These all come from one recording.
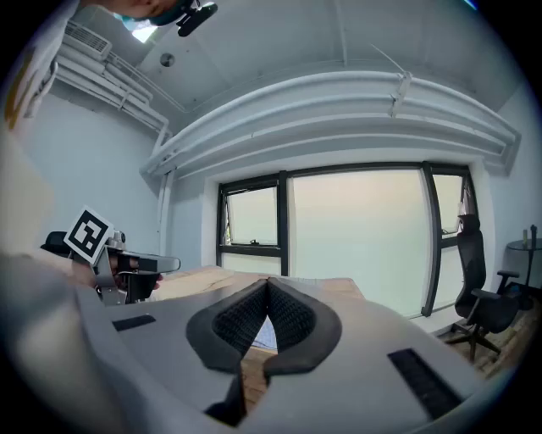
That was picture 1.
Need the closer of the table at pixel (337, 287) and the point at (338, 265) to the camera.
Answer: The table at pixel (337, 287)
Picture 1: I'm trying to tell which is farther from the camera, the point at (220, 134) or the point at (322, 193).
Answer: The point at (322, 193)
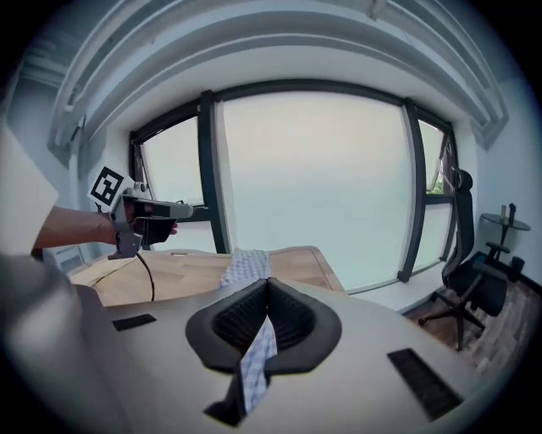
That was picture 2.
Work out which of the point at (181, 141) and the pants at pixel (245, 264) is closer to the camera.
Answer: The pants at pixel (245, 264)
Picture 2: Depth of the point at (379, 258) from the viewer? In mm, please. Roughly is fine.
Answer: Approximately 907 mm
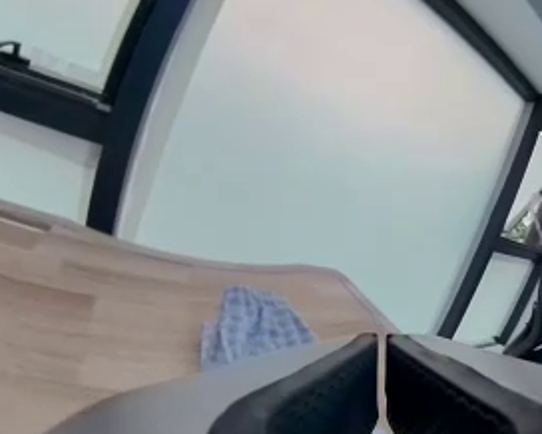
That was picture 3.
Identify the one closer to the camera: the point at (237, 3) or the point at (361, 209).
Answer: The point at (237, 3)
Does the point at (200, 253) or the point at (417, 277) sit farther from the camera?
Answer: The point at (417, 277)
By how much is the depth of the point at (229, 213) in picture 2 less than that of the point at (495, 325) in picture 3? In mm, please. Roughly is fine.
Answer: 915 mm
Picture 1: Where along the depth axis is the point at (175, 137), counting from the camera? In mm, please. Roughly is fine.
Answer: Approximately 1034 mm
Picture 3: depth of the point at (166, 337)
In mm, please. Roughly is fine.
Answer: Approximately 392 mm
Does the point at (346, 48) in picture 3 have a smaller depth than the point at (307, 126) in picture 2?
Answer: No
